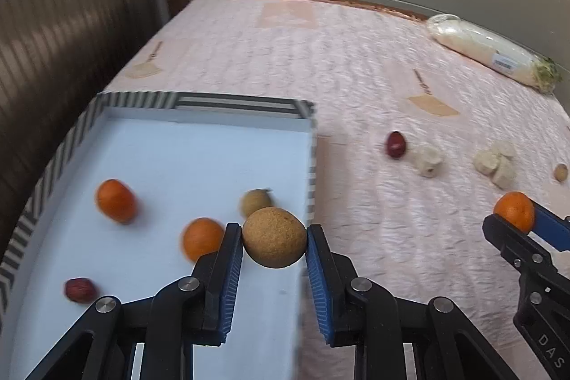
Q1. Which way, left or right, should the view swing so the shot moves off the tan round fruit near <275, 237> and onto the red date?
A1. left

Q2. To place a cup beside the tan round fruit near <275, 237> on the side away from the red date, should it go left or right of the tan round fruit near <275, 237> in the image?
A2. right

